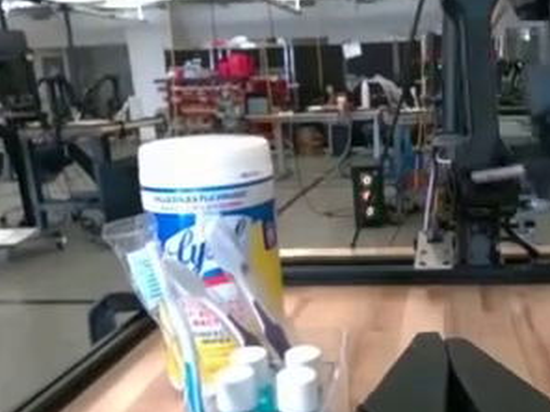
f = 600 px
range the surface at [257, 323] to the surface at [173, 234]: 0.140m
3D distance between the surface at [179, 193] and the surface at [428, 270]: 0.353m
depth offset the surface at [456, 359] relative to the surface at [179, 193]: -0.400m
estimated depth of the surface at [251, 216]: 0.500m
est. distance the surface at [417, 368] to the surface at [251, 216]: 0.416m
